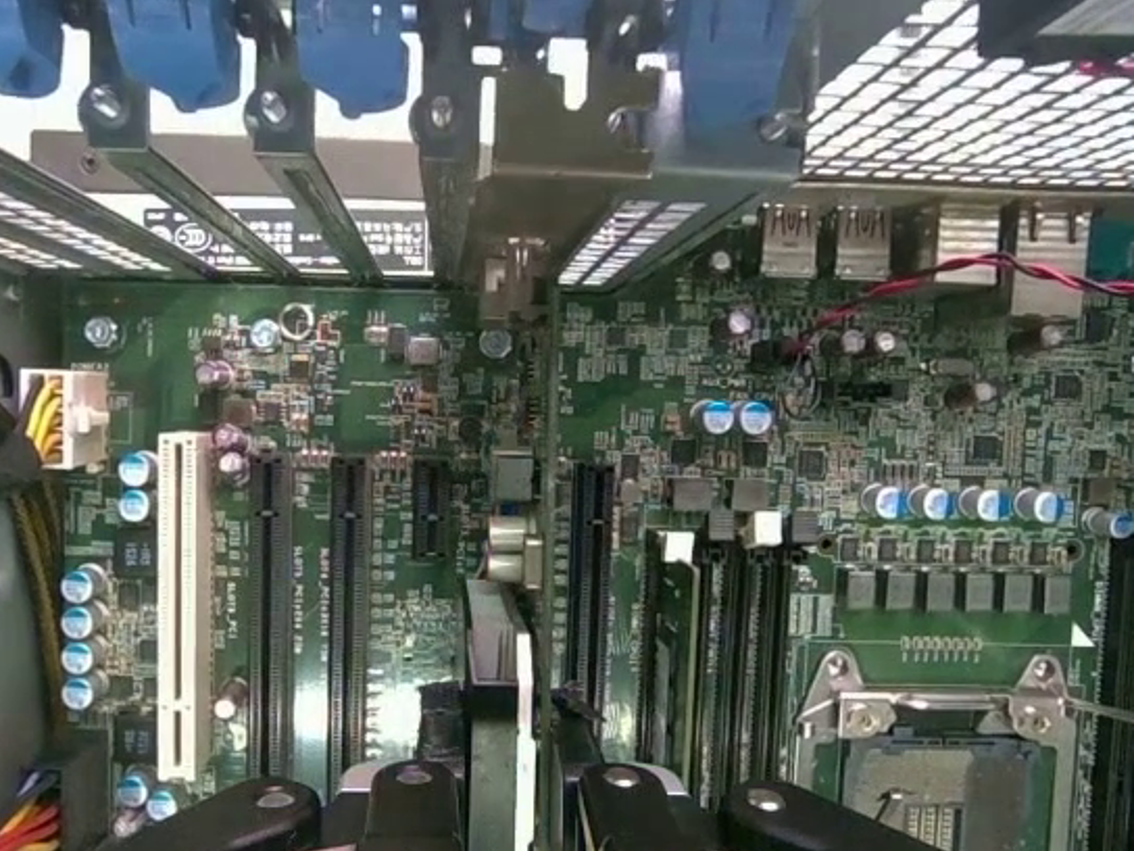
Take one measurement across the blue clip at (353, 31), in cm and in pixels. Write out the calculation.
Actual span ≈ 1.1 cm
Opposite edges: (296, 33), (400, 30)
Span in pixels = √((400 − 296)² + (33 − 30)²) = 104 px
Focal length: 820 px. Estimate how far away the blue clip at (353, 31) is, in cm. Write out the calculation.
Depth = focal length × actual span ÷ span in pixels = 820 × 1.1 ÷ 104 = 8.7 cm
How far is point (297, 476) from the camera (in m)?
0.210
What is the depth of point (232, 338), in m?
0.208
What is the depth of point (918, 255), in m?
0.189
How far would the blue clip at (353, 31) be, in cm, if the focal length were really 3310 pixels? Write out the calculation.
Depth = focal length × actual span ÷ span in pixels = 3310 × 1.1 ÷ 104 = 35.0 cm
